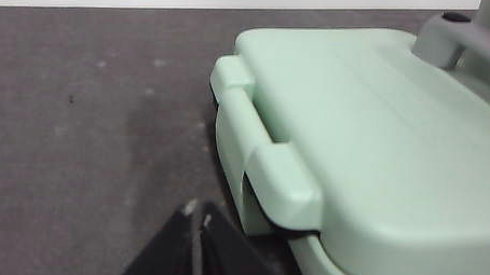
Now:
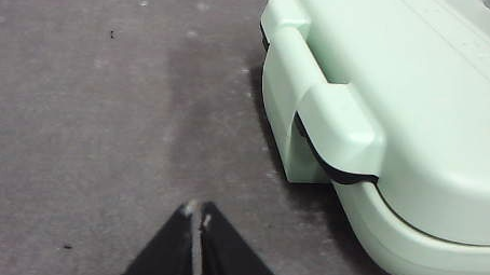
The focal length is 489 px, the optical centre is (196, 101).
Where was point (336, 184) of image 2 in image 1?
[286, 238]
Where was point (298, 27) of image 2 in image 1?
[244, 87]
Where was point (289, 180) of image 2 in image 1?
[246, 234]
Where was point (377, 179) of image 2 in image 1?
[319, 233]
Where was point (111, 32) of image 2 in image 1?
[70, 97]
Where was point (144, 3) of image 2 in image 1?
[101, 64]
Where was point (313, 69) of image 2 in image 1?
[258, 129]
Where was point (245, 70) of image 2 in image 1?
[202, 125]
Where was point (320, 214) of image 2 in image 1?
[276, 264]
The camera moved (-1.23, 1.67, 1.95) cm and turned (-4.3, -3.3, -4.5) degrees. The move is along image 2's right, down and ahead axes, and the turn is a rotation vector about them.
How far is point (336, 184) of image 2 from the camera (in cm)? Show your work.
In image 1: (286, 238)
Lens distortion: small
With the camera's turn undone = (286, 238) rotated by (4.3, 3.3, 4.5) degrees = (304, 208)
Disparity in x = 304 - 336 = -32 px
Pixels from centre = 304 - 196 = 108 px
Depth = (focal length * move right - pixels from centre * move ahead) / disparity = (489 * (-1.23) - 108 * 1.95) / (-32) = (-601.47 - 210.6) / (-32) = -812.07 / (-32) = 25.4 cm
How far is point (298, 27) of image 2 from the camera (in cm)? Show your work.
In image 1: (244, 87)
Lens distortion: small
With the camera's turn undone = (244, 87) rotated by (4.3, 3.3, 4.5) degrees = (275, 55)
Disparity in y = 55 - 27 = 28 px
Pixels from centre = 55 - 101 = -46 px
Depth = (focal length * move down - pixels from centre * move ahead) / disparity = (489 * 1.67 - (-46) * 1.95) / 28 = (816.63 - (-89.7)) / 28 = 906.33 / 28 = 32.4 cm
